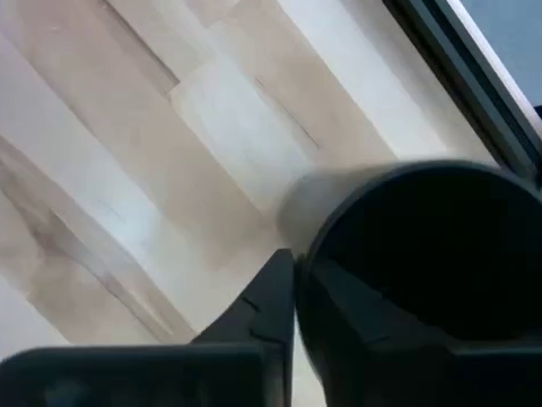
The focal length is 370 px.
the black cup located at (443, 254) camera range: 137 mm
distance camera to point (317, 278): 89 mm
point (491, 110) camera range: 224 mm
